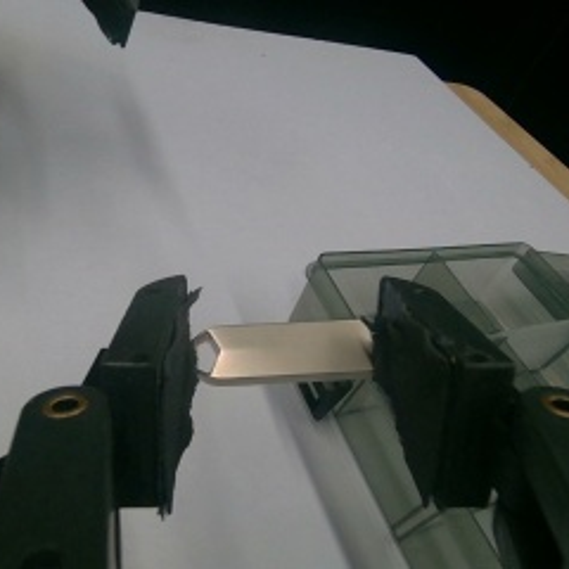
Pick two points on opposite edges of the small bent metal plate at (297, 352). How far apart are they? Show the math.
Physical size ~ 1.1 cm
Edges: (282, 323), (285, 382)
Size in pixels = sqrt((285 - 282)**2 + (382 - 323)**2) = 59 px
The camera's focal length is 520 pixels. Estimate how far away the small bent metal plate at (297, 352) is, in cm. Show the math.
Distance from the camera = focal length * physical size / size in pixels = 520 * 1.1 / 59 = 9.7 cm
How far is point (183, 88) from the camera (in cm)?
36.5
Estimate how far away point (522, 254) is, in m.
0.256
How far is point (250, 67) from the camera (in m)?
0.420
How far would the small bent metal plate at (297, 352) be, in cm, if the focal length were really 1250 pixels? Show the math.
Distance from the camera = focal length * physical size / size in pixels = 1250 * 1.1 / 59 = 23.3 cm
